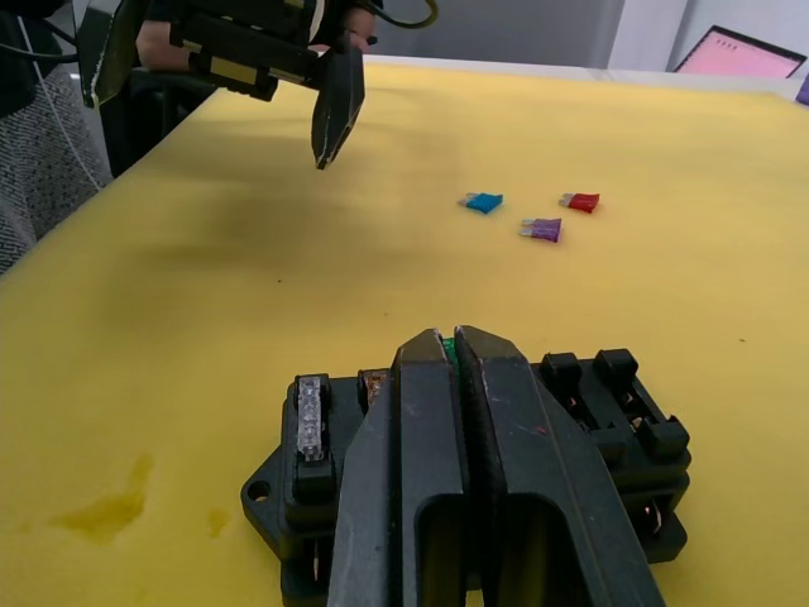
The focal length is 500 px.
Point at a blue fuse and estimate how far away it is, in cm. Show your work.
Position in the image: (484, 202)
Opposite edges: (460, 204), (499, 204)
Span in the image = 499 − 460 = 39 px
Actual span ≈ 2.0 cm
Distance = focal length × actual span ÷ span in the image = 500 × 2.0 ÷ 39 = 25.6 cm
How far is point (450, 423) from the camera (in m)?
0.07
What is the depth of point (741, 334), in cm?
17.9
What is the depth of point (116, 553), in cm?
11.1
